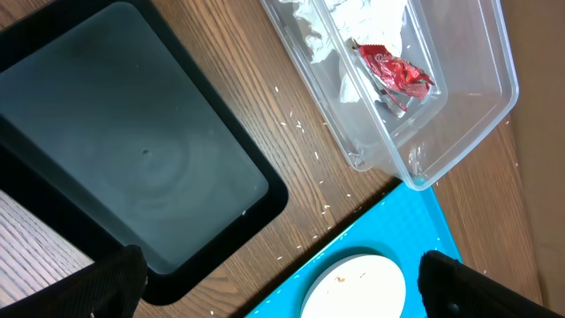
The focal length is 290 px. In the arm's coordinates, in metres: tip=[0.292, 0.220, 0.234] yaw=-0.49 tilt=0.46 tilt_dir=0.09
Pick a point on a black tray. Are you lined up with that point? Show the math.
Black tray: pixel (115, 150)
Where the gripper would land: (198, 147)
Error right in the picture ~ -0.080 m
Error up in the picture ~ 0.001 m
Picture right, in the arm's axes = (cos(yaw), sin(yaw)) = (cos(-0.49), sin(-0.49)) = (0.882, -0.471)
Picture up, in the arm's axes = (-sin(yaw), cos(yaw)) = (0.471, 0.882)
Move = error right * picture right + error up * picture up = -0.080 * (0.882, -0.471) + 0.001 * (0.471, 0.882) = (-0.070, 0.039) m
Goal = tip + move = (0.292, 0.220) + (-0.070, 0.039) = (0.222, 0.259) m
Distance to move = sqrt((-0.070)**2 + 0.039**2) = 0.080 m
Lined up (within 0.02 m)? 0.080 >= 0.02, so no
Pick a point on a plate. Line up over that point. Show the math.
Plate: pixel (353, 287)
Where the gripper would land: (198, 147)
Error right in the picture ~ 0.215 m
Error up in the picture ~ -0.225 m
Picture right, in the arm's axes = (cos(yaw), sin(yaw)) = (cos(-0.49), sin(-0.49)) = (0.882, -0.471)
Picture up, in the arm's axes = (-sin(yaw), cos(yaw)) = (0.471, 0.882)
Move = error right * picture right + error up * picture up = 0.215 * (0.882, -0.471) + (-0.225) * (0.471, 0.882) = (0.084, -0.300) m
Goal = tip + move = (0.292, 0.220) + (0.084, -0.300) = (0.376, -0.080) m
Distance to move = sqrt(0.084**2 + (-0.300)**2) = 0.312 m
Lined up before moving (within 0.02 m)? 0.312 >= 0.02, so no
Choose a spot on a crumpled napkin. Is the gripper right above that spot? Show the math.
Crumpled napkin: pixel (353, 22)
Where the gripper would land: (198, 147)
Error right in the picture ~ 0.175 m
Error up in the picture ~ 0.140 m
Picture right, in the arm's axes = (cos(yaw), sin(yaw)) = (cos(-0.49), sin(-0.49)) = (0.882, -0.471)
Picture up, in the arm's axes = (-sin(yaw), cos(yaw)) = (0.471, 0.882)
Move = error right * picture right + error up * picture up = 0.175 * (0.882, -0.471) + 0.140 * (0.471, 0.882) = (0.220, 0.041) m
Goal = tip + move = (0.292, 0.220) + (0.220, 0.041) = (0.512, 0.261) m
Distance to move = sqrt(0.220**2 + 0.041**2) = 0.224 m
Lined up (within 0.02 m)? 0.224 >= 0.02, so no
